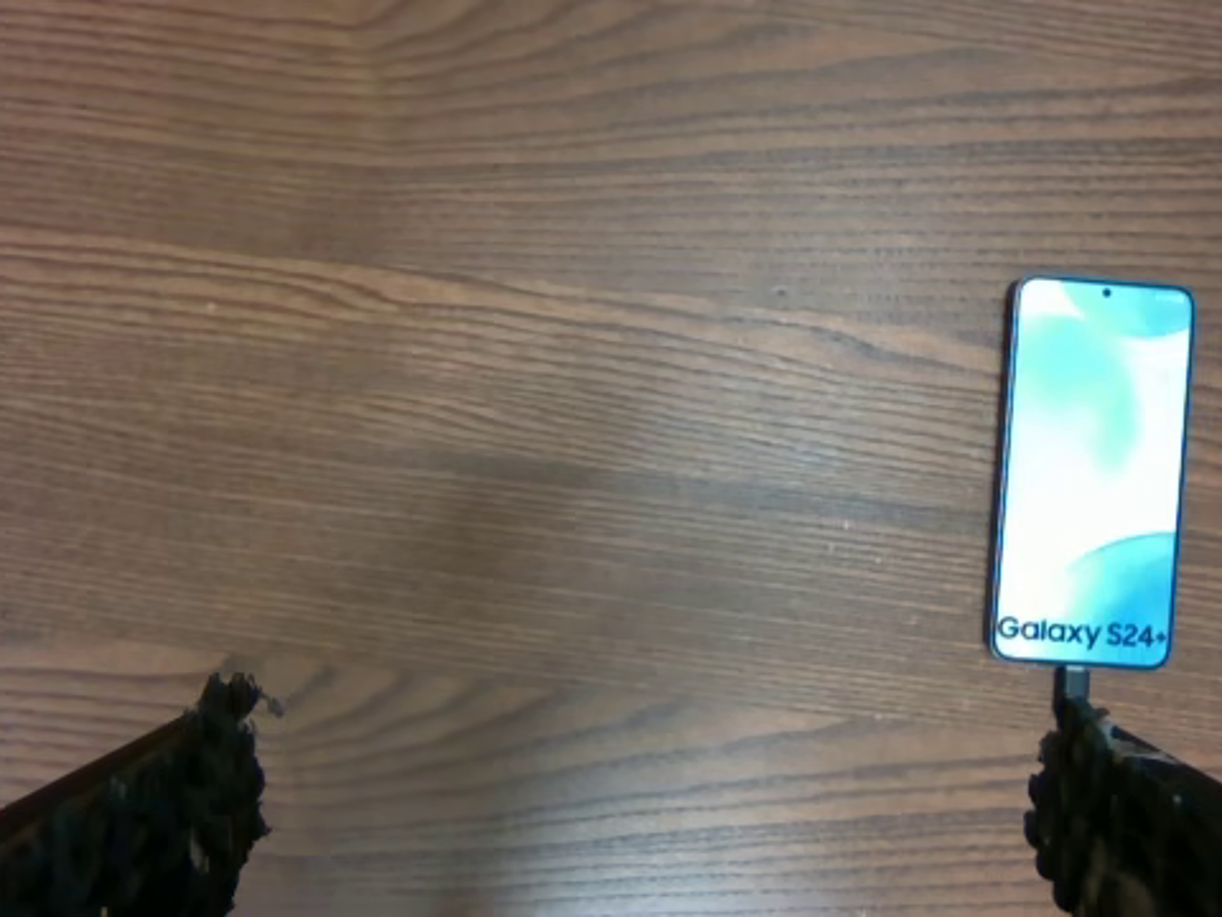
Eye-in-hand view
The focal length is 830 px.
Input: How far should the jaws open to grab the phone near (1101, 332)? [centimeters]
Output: 7.7 centimeters
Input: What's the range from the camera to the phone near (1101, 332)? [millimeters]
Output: 337 millimeters
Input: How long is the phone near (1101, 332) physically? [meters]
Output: 0.157 meters
